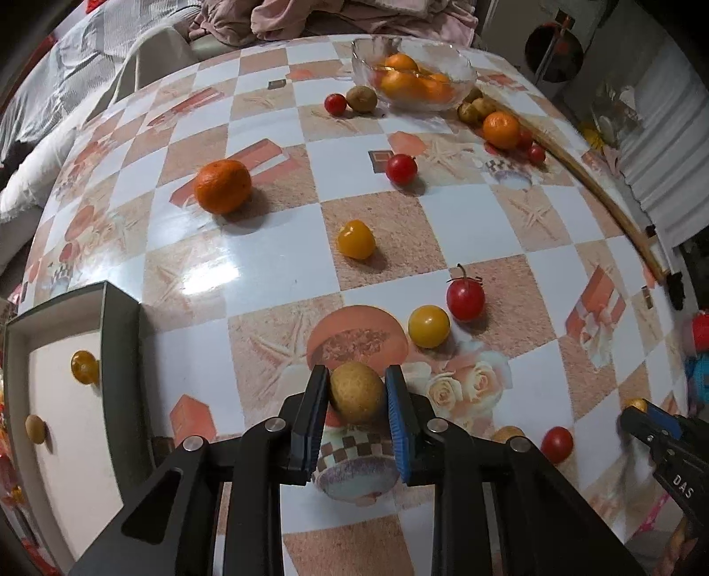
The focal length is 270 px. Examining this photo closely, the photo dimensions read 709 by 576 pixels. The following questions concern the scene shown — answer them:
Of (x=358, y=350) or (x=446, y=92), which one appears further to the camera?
(x=446, y=92)

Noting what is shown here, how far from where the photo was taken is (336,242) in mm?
160

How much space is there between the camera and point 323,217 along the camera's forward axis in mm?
165

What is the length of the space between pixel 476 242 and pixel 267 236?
134 mm

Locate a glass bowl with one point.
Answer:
[461,75]

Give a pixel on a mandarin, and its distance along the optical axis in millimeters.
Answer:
(223,186), 140 millimeters

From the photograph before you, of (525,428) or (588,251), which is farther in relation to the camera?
(588,251)

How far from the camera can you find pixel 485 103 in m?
0.195

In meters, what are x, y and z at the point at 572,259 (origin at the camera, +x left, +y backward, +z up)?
(-0.175, -0.170, 0.035)

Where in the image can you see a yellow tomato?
(84,367)

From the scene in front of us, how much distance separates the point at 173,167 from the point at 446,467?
0.890 feet

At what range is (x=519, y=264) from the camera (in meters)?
0.164

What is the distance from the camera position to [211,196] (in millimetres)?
140

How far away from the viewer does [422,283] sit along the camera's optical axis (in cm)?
15.5

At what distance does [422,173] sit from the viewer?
0.599ft

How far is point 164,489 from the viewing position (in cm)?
4.6

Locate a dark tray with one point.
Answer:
(120,337)

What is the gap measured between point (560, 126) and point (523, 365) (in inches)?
13.79

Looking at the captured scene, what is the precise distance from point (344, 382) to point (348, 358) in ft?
0.106

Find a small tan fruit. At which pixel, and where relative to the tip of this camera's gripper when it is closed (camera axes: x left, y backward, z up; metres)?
(357, 392), offset (0.000, 0.026, -0.001)

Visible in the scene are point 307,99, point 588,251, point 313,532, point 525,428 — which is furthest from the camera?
point 307,99

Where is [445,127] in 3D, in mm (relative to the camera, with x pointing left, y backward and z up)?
(-81, -205, 162)
